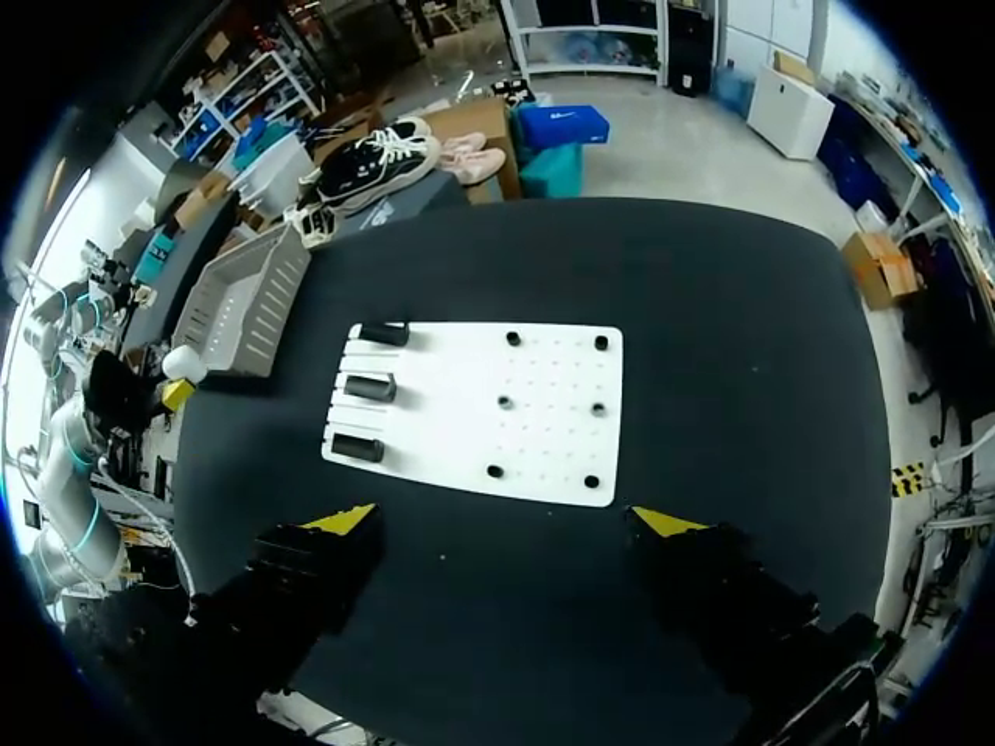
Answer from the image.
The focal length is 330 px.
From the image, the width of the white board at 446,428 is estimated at 0.159 m.
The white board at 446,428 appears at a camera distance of 0.295 m.
